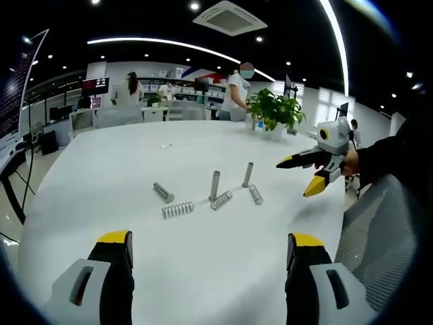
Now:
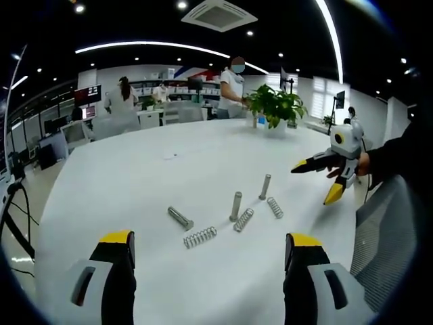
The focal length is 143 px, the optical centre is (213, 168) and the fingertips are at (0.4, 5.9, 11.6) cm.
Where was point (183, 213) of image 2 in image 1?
[165, 188]
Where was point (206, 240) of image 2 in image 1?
[183, 213]
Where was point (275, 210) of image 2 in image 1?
[255, 196]
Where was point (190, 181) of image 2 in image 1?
[179, 166]
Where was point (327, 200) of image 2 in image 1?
[307, 191]
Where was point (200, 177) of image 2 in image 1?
[190, 163]
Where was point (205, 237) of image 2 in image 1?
[182, 211]
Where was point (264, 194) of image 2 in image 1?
[247, 182]
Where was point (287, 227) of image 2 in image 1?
[265, 213]
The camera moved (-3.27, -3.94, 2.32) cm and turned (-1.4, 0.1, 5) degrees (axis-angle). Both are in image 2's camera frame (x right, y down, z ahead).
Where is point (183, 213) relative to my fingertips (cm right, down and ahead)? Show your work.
Same point in image 1: (165, 188)
Lens distortion: small
Corrected for the turn = (165, 188) rotated by (1.4, -0.1, -5) degrees = (167, 189)
Shift in y = 189 - 213 = -24 px
Pixels from centre = 189 - 168 = 21 px
Depth = (focal length * move down - pixels from centre * move ahead) / shift = (143 * (-3.94) - 21 * 2.32) / (-24) = (-563.42 - 48.72) / (-24) = -612.14 / (-24) = 25.5 cm
Right of the camera ≈ -5.6 cm
Down from the camera ≈ 8.5 cm
Offset = (right, down, depth) - fingertips = (-5.6, 8.5, 25.5) - (0.4, 5.9, 11.6) = (-6.0, 2.6, 13.9) cm
Is that point where the fingertips would close? no
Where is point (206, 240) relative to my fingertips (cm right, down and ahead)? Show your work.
Same point in image 1: (183, 213)
Lens distortion: too large to triangulate
Depth by eye ≈ 20.4 cm
Right of the camera ≈ -1.0 cm
Down from the camera ≈ 11.2 cm
Offset = (right, down, depth) - fingertips = (-1.0, 11.2, 20.4) - (0.4, 5.9, 11.6) = (-1.4, 5.3, 8.8) cm
Is that point where the fingertips would close? no
